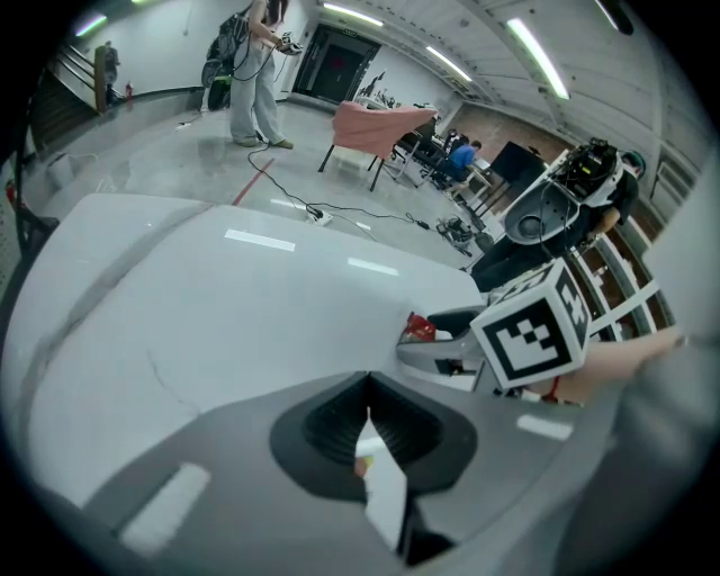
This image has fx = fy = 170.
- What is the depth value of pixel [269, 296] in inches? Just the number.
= 7.0
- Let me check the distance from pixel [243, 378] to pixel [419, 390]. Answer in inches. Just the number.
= 6.1
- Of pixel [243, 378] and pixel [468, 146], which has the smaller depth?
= pixel [243, 378]
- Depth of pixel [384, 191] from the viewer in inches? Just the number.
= 61.0
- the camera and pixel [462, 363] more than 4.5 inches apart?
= yes
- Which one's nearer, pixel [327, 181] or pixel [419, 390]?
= pixel [419, 390]
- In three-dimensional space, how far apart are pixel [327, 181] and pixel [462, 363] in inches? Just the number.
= 57.0
